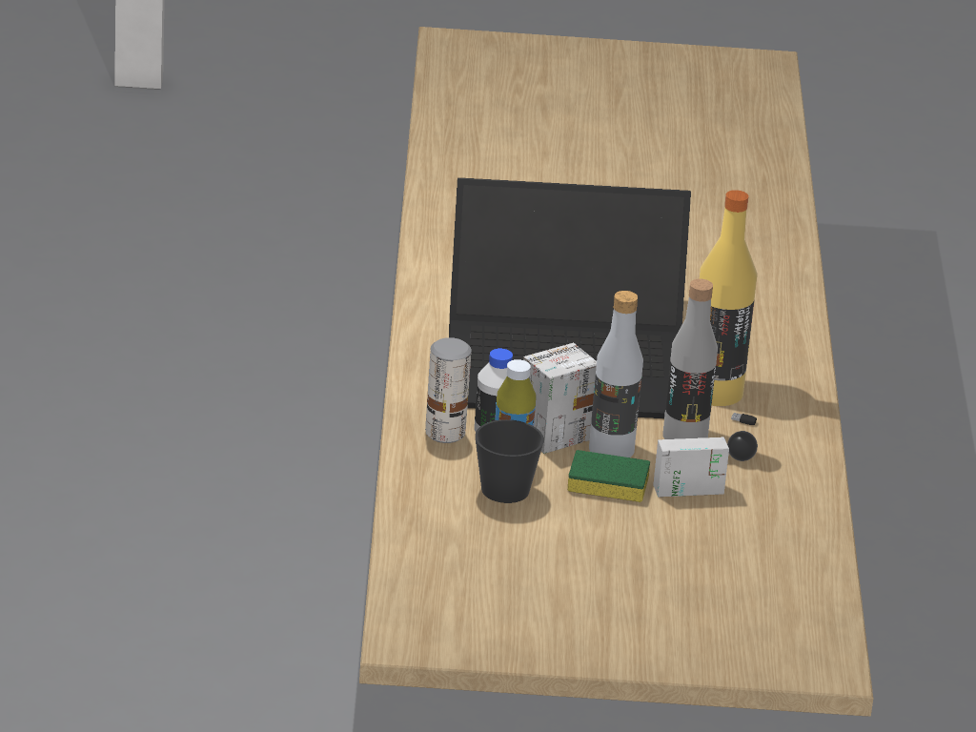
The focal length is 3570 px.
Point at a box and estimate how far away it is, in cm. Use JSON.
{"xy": [562, 395], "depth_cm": 464.2}
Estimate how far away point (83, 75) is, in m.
6.983
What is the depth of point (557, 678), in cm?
425.0
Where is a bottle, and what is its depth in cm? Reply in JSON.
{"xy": [618, 383], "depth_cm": 461.0}
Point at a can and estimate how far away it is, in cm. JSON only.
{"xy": [448, 390], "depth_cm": 463.6}
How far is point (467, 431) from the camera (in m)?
4.711
